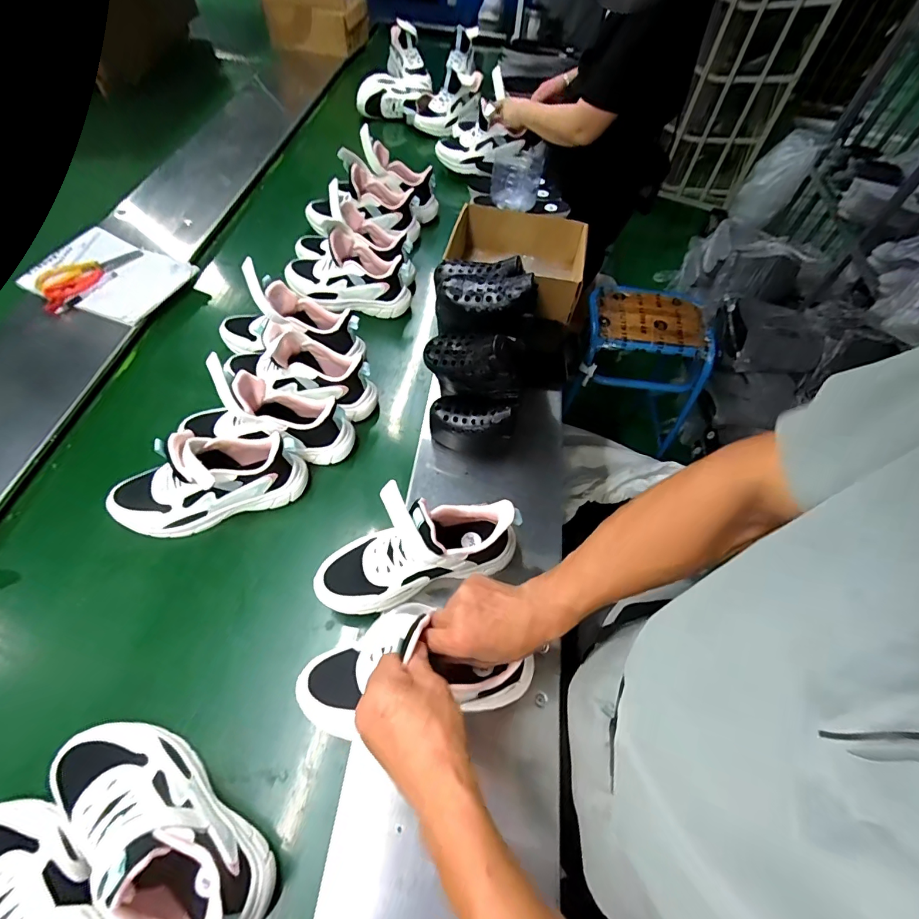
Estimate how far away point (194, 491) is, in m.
0.570
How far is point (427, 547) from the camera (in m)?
0.486
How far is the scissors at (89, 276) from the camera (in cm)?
84.8
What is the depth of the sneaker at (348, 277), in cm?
86.8
